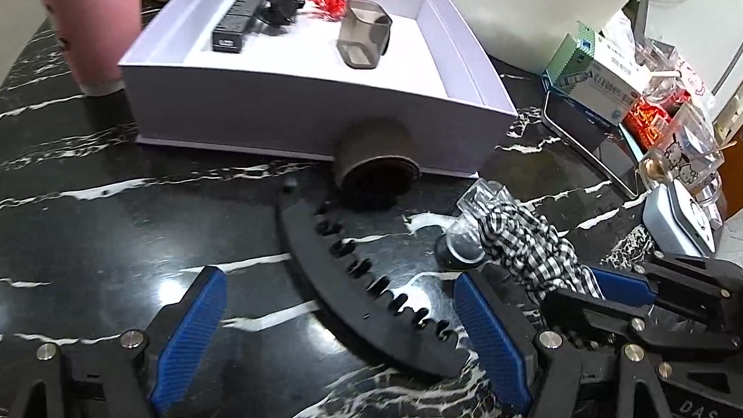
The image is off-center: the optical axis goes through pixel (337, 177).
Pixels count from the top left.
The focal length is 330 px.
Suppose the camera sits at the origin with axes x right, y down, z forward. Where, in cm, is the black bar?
(-8.1, -13.8, 24.4)
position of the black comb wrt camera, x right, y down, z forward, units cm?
(1.2, 4.8, 14.0)
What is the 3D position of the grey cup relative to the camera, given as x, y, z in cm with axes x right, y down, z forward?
(1.9, -10.9, 23.0)
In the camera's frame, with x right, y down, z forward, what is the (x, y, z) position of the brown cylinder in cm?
(1.8, -0.9, 15.7)
